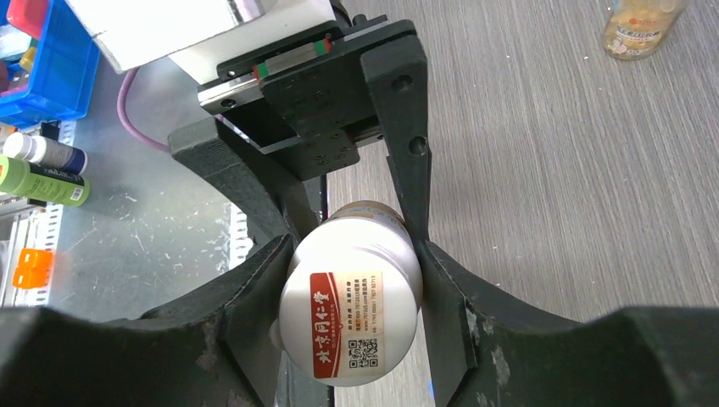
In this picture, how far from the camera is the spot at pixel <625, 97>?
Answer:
340 millimeters.
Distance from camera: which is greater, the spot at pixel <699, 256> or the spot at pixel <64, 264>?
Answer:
The spot at pixel <64, 264>.
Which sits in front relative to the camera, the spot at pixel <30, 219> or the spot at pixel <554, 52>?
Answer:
The spot at pixel <554, 52>.
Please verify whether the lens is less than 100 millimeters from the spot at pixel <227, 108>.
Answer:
No.
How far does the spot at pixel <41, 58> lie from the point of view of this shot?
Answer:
551 millimeters.
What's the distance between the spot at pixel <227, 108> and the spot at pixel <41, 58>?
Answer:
620 millimeters.
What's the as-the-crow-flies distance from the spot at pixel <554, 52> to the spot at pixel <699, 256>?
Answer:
225 millimeters.
